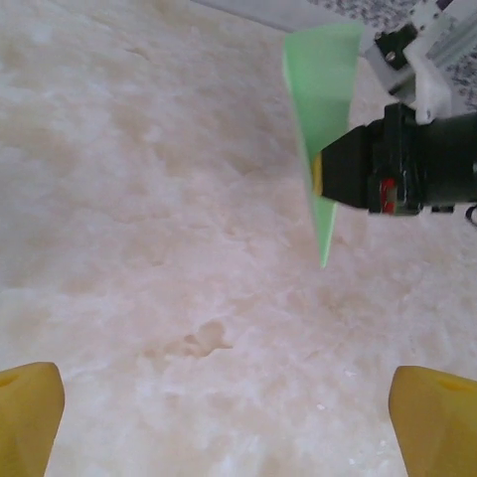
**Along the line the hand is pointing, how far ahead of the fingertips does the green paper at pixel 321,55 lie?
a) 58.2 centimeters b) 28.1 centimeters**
b)

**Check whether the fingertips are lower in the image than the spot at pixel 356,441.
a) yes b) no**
b)

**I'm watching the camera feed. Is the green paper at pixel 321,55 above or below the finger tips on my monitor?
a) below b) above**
b)

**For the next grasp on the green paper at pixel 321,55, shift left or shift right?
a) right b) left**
a)

